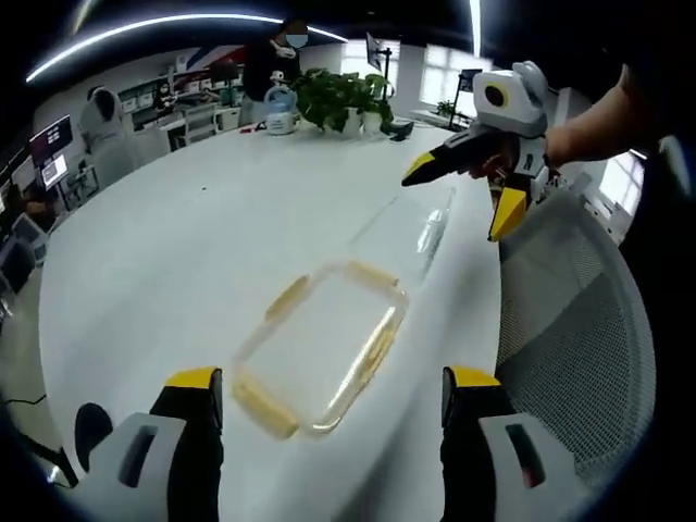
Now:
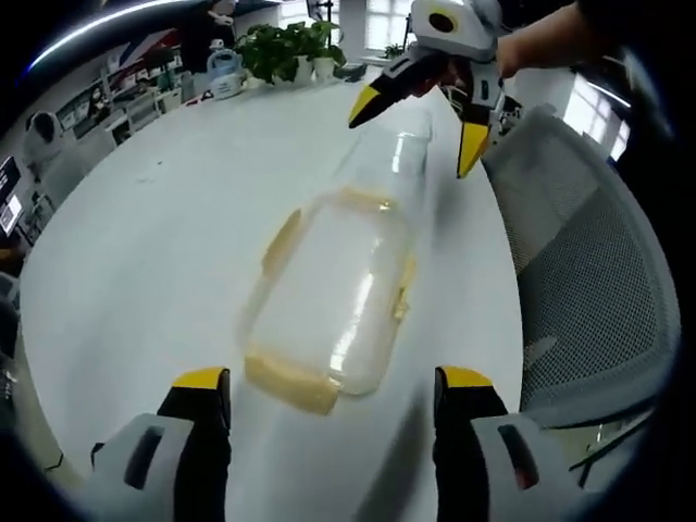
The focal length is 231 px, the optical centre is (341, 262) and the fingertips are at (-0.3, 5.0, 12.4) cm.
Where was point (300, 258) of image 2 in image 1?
[300, 316]
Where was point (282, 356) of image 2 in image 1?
[264, 386]
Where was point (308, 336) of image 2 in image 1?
[289, 378]
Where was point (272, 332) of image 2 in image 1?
[261, 367]
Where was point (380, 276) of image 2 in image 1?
[361, 346]
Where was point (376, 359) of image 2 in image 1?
[336, 410]
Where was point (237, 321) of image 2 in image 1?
[236, 350]
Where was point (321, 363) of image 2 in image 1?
[293, 401]
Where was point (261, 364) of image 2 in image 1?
[244, 387]
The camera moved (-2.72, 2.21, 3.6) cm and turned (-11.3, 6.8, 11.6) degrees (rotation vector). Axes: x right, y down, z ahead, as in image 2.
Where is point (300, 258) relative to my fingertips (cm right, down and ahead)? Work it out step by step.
Match in image 1: (300, 316)
Lens distortion: small
Corrected for the turn = (300, 316) rotated by (11.3, -6.8, -11.6) degrees = (280, 280)
Shift in y = 280 − 258 = 22 px
Pixels from centre = 280 − 262 = 18 px
Depth = (focal length × move down − pixels from centre × move ahead) / shift = (231 × 2.21 − 18 × 3.6) / 22 = (510.51 − 64.8) / 22 = 445.71 / 22 = 20.3 cm
Right of the camera = (x − centre x) × depth / focal length = (300 − 341) × 20.3 / 231 = -3.6 cm
Down from the camera = (y − centre y) × depth / focal length = (258 − 262) × 20.3 / 231 = -0.4 cm
From the fingertips = (right, down, depth) − fingertips = (-3.6, -0.4, 20.3) − (-0.3, 5.0, 12.4) = (-3.3, -5.4, 7.9) cm
Is that point where the fingertips would close? no
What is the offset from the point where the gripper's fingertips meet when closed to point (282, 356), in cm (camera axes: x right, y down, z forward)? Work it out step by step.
Match in image 1: (264, 386)
Lens distortion: too large to triangulate
Estimated depth ≈ 14.5 cm
Right of the camera ≈ -4.1 cm
Down from the camera ≈ 6.4 cm
From the fingertips = (right, down, depth) − fingertips = (-4.1, 6.4, 14.5) − (-0.3, 5.0, 12.4) = (-3.8, 1.4, 2.1) cm
Is that point where the fingertips would close? no
